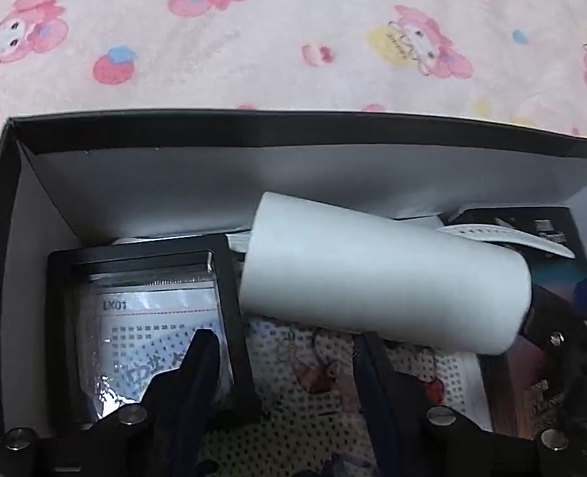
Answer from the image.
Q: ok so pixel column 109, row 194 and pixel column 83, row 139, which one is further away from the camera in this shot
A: pixel column 109, row 194
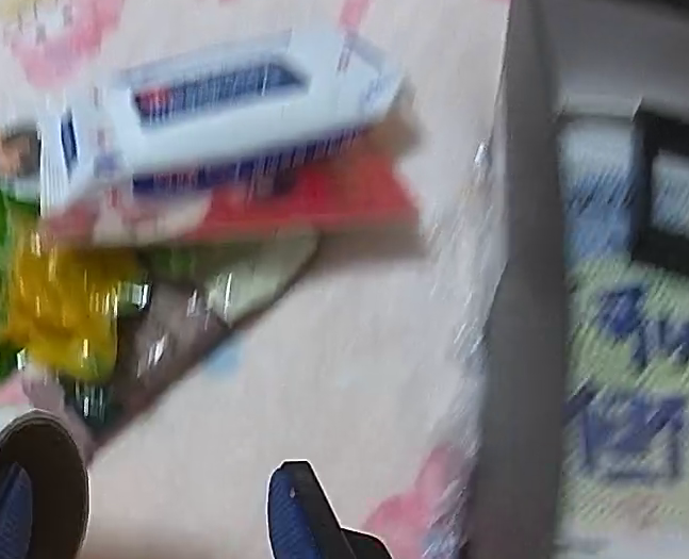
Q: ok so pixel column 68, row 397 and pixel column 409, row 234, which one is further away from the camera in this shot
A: pixel column 409, row 234
